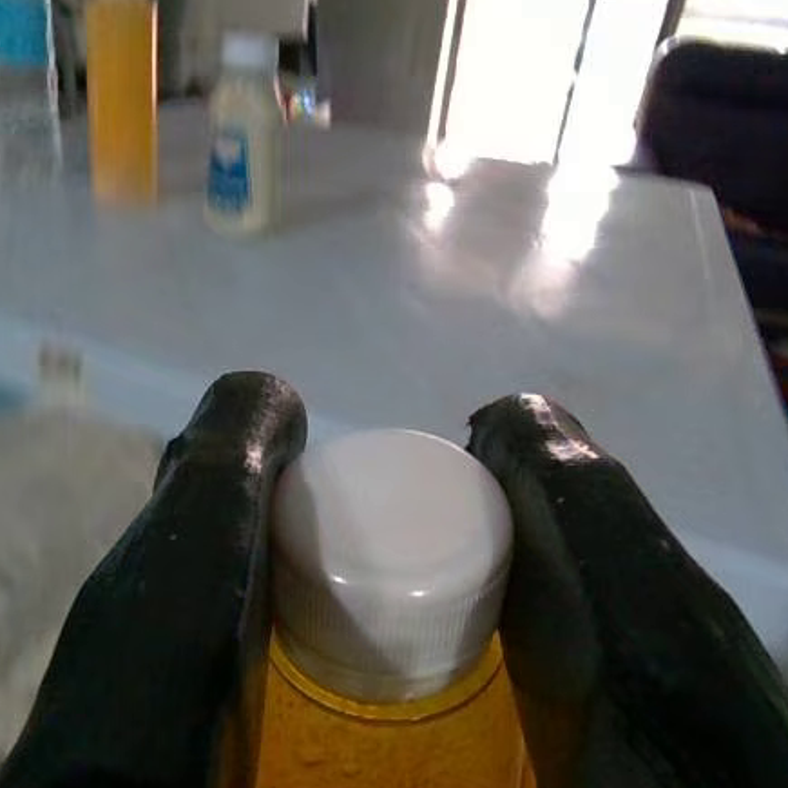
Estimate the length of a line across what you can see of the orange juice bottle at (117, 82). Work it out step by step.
Actual size ≈ 5.0 cm
Endpoints: (87, 83), (154, 82)
Apparent size = sqrt((154 - 87)^2 + (83 - 82)^2) = 67 px
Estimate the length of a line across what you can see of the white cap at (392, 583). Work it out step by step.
Actual size ≈ 3.1 cm
Endpoints: (392, 430), (392, 701)
Apparent size = 701 - 430 = 271 px
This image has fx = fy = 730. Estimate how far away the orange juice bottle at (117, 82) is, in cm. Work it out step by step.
Depth = focal length * actual size / apparent size = 730 * 5.0 / 67 = 54.5 cm
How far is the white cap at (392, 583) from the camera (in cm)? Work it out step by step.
Depth = focal length * actual size / apparent size = 730 * 3.1 / 271 = 8.4 cm
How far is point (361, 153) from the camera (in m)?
0.906
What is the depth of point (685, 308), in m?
0.554
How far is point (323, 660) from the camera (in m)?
0.078
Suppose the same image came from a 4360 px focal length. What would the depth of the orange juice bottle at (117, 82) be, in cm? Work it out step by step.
Depth = focal length * actual size / apparent size = 4360 * 5.0 / 67 = 325.4 cm
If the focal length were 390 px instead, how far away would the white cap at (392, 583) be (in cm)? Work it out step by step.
Depth = focal length * actual size / apparent size = 390 * 3.1 / 271 = 4.5 cm
